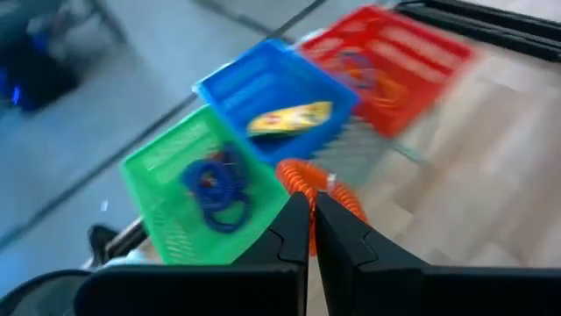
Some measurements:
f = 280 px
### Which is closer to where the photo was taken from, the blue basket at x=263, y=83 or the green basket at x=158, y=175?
That would be the green basket.

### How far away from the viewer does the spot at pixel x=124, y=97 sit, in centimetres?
215.0 centimetres or so.

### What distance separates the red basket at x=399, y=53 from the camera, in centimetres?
It's roughly 32.9 centimetres from the lens.

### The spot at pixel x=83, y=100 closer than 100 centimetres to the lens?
No

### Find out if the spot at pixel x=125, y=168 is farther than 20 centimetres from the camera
Yes

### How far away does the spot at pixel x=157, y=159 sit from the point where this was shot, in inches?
Roughly 12.1 inches from the viewpoint.

